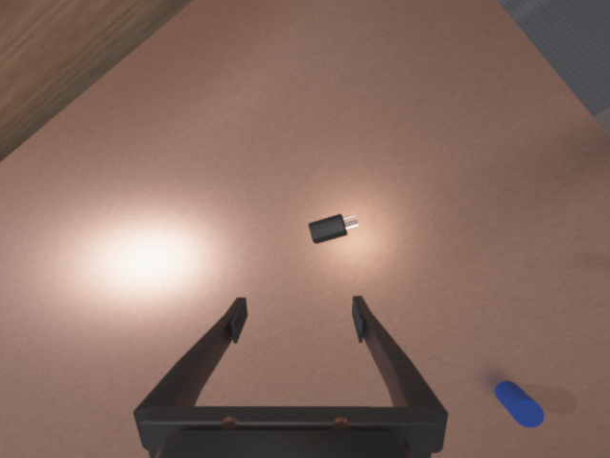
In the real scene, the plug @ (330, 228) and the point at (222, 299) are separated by 21.1 cm, point to point.
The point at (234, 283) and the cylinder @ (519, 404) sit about 38.4 cm from each other.
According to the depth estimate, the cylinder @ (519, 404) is 27.9 cm from the camera.
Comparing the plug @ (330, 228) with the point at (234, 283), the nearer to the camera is the plug @ (330, 228).
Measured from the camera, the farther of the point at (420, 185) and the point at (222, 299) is the point at (222, 299).
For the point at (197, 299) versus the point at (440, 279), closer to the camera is the point at (440, 279).
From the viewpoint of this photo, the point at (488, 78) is 33.8 cm away.
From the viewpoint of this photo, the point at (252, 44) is 41.7 cm away.
